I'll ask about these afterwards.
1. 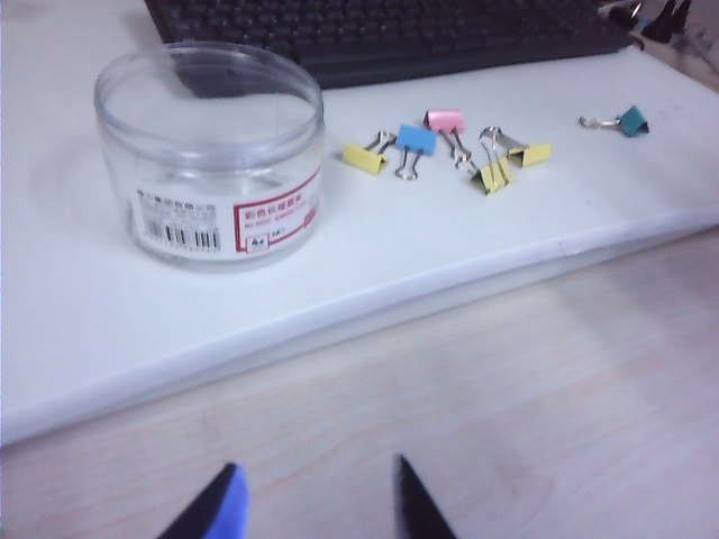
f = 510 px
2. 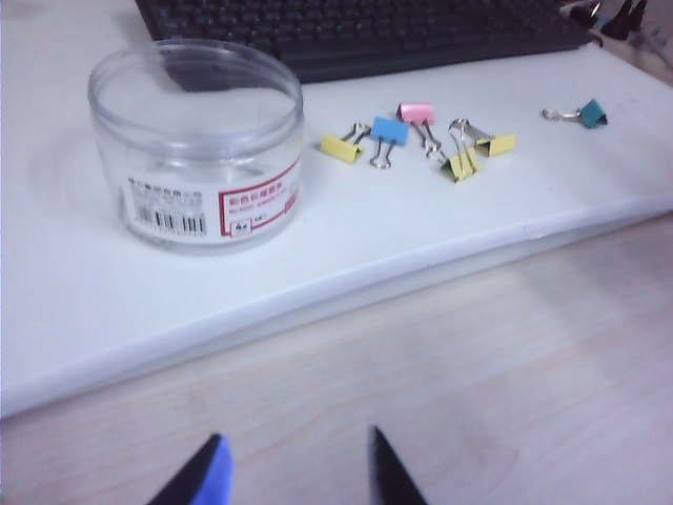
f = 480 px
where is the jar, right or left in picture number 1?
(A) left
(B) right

A

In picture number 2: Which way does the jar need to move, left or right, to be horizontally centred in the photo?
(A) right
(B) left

A

